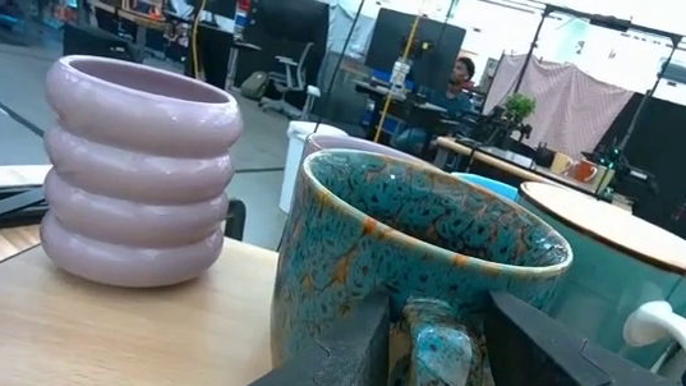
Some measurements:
Operator: With image rows numbered from the top starting at zero, is the row number of the white handle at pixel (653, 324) smaller than that of the dark teal-glazed mug at pixel (360, 193)?
Robot: No.
Operator: Would the white handle be right of centre in a horizontally flipped copy of this image?
Robot: No.
Operator: If the white handle and the dark teal-glazed mug at pixel (360, 193) swapped places, which one would move rightward in the picture, the dark teal-glazed mug at pixel (360, 193) or the white handle?
Robot: The dark teal-glazed mug.
Operator: Suppose the dark teal-glazed mug at pixel (360, 193) leans over sideways onto the ribbed lavender mug at pixel (142, 134). Which side of the dark teal-glazed mug at pixel (360, 193) should be propped, right or left, camera's view?
Robot: Left.
Operator: For a person standing where the camera is and facing the same way, which hand, right or left, is farther from the ribbed lavender mug at pixel (142, 134)?
Robot: Right.
